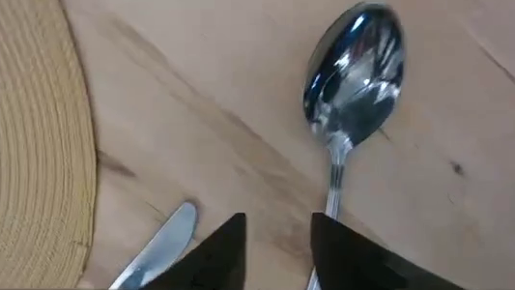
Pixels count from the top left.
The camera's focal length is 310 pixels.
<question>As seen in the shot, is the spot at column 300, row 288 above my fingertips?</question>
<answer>No.</answer>
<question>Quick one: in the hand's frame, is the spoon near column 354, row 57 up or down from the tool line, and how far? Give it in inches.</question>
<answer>2.1 inches up.</answer>
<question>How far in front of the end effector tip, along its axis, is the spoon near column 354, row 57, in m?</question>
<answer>Roughly 0.027 meters.</answer>
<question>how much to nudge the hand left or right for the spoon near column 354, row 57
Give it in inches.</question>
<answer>1.1 inches right.</answer>
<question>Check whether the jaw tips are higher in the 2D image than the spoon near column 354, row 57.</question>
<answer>No.</answer>
